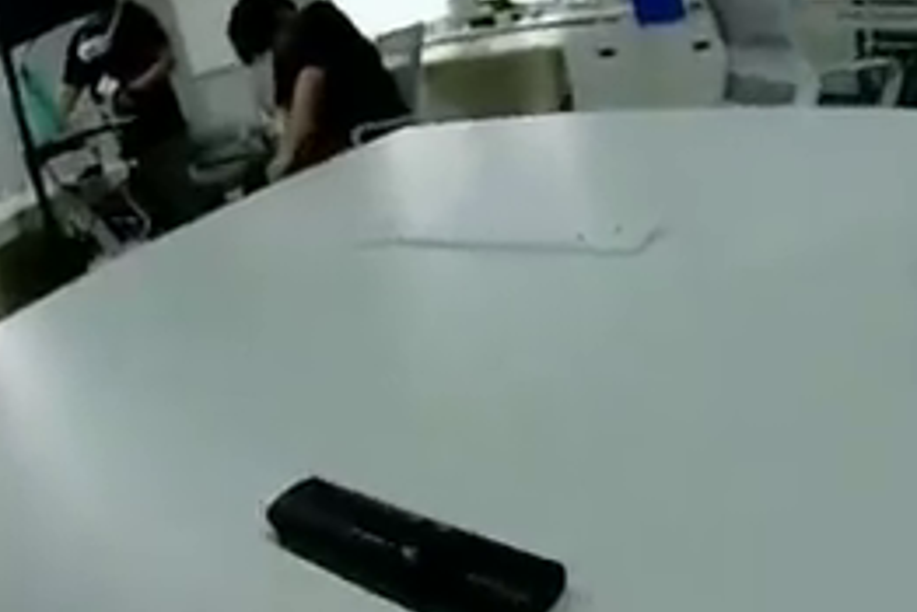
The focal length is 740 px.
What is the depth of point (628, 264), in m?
0.547
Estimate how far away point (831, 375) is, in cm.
35.2
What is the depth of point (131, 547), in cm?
35.3
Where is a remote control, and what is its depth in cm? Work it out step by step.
Location: (418, 557)
Edges: (396, 603), (425, 520)
Size in the image = sqrt((425 - 396)^2 + (603 - 520)^2) = 88 px
True size ≈ 3.7 cm
Depth = focal length * true size / size in the image = 740 * 3.7 / 88 = 31.1 cm
